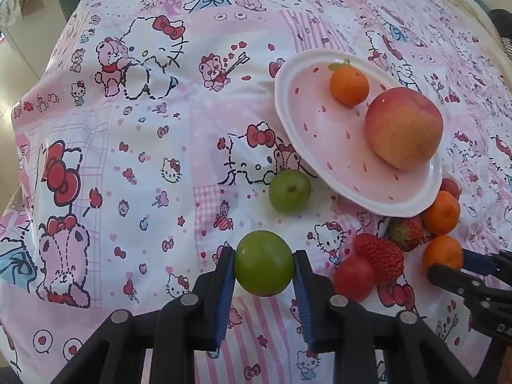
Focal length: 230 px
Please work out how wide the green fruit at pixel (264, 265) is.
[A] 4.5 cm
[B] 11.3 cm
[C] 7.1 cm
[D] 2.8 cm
[D] 2.8 cm

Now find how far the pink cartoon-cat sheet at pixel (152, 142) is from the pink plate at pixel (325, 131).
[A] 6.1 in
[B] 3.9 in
[A] 6.1 in

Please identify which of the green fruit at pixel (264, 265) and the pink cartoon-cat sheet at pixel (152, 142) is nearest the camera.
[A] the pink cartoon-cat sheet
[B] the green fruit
[B] the green fruit

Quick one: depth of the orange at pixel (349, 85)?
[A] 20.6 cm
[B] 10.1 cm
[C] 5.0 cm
[A] 20.6 cm

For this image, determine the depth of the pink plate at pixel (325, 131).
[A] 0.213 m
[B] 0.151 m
[A] 0.213 m

